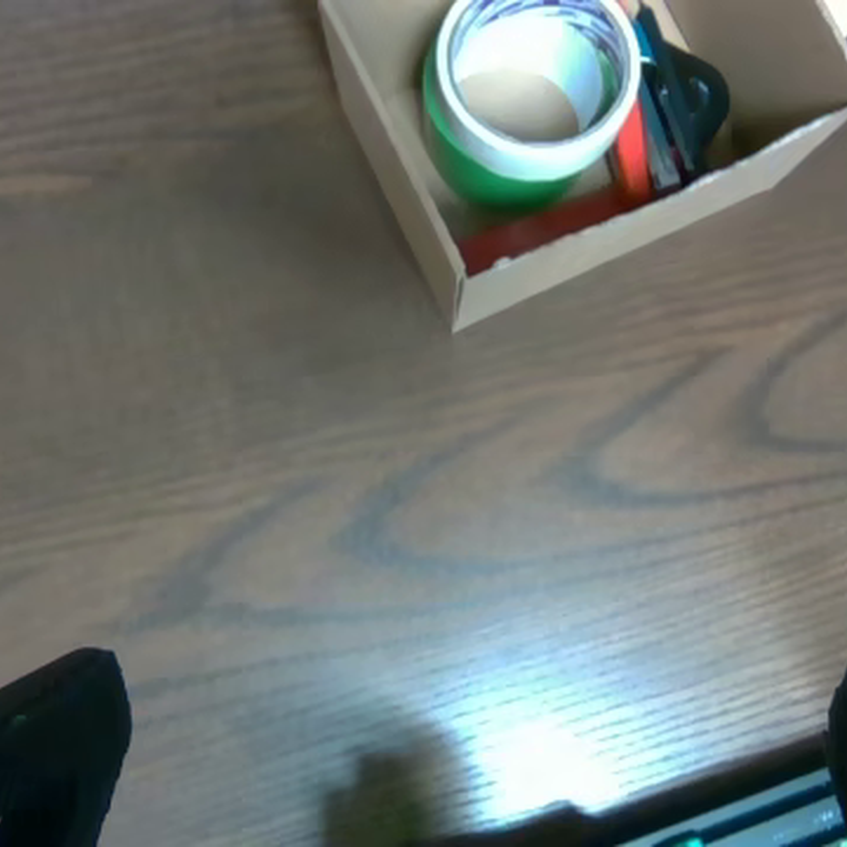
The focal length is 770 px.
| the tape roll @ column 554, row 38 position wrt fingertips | right 4cm, up 8cm and forward 34cm |
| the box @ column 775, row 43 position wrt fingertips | right 14cm, up 8cm and forward 31cm |
